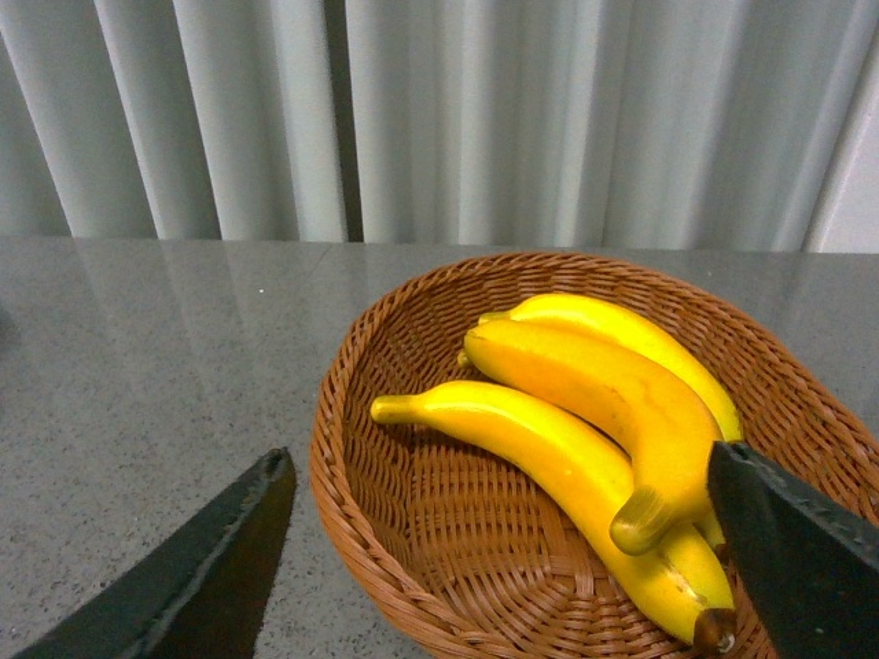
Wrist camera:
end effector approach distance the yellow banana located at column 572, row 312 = 10.6 in.
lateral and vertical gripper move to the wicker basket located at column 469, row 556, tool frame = Right by 0.2 in, down by 5.8 in.
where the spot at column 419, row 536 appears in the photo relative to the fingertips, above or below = Below.
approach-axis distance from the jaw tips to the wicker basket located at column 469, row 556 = 3.7 in.
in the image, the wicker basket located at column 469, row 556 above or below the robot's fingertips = Below.
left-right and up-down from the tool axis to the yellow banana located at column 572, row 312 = Right by 3.3 in, down by 4.3 in.
